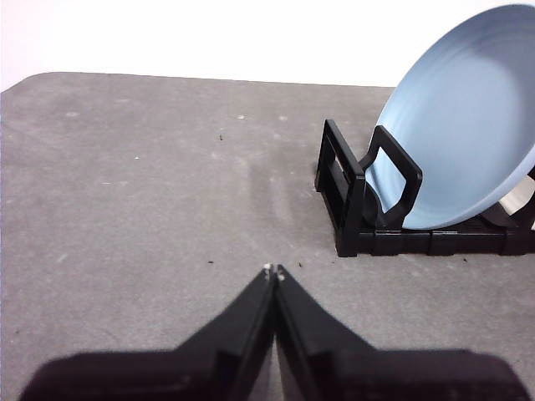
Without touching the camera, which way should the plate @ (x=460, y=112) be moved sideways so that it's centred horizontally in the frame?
left
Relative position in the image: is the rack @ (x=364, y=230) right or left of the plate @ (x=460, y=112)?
left
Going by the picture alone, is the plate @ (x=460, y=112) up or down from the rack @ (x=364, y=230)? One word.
up
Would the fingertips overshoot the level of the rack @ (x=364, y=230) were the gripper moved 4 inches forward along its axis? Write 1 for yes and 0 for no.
0
